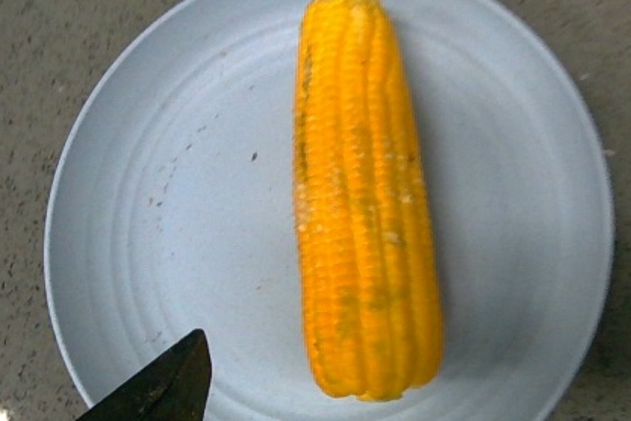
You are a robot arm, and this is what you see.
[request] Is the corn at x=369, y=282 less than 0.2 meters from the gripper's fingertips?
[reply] yep
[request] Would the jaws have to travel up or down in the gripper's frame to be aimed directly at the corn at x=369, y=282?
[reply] down
